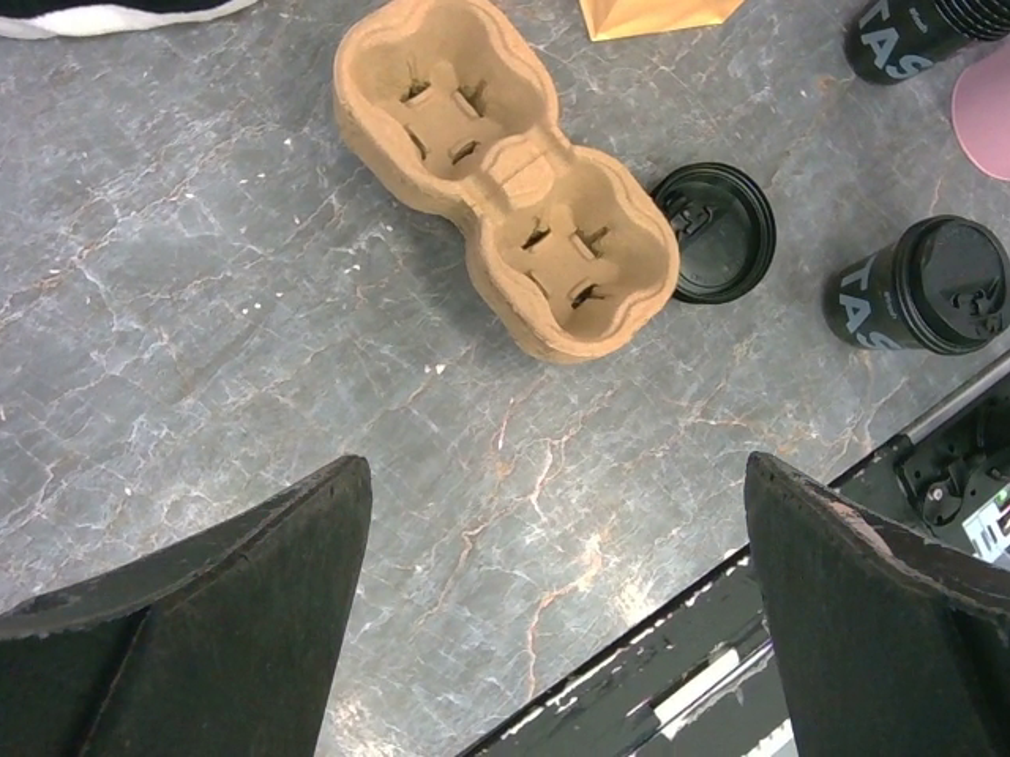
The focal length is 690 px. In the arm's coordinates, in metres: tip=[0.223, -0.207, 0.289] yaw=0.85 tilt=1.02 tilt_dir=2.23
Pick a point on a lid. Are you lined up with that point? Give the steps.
Lid: pixel (707, 196)
Spot straight below the gripper: (421, 460)
Error right in the picture ≈ 0.184 m
Error up in the picture ≈ 0.176 m
Picture right, in the arm's axes = (cos(yaw), sin(yaw)) = (cos(0.85), sin(0.85)) = (0.660, 0.751)
Picture up, in the arm's axes = (-sin(yaw), cos(yaw)) = (-0.751, 0.660)
Move = error right × picture right + error up × picture up = 0.184 × (0.660, 0.751) + 0.176 × (-0.751, 0.660) = (-0.011, 0.254) m
Target = tip + move = (0.223, -0.207) + (-0.011, 0.254) = (0.212, 0.047) m
Length of the move = √((-0.011)² + 0.254²) = 0.254 m
Lined up (within 0.02 m)? 0.254 ≥ 0.02, so no
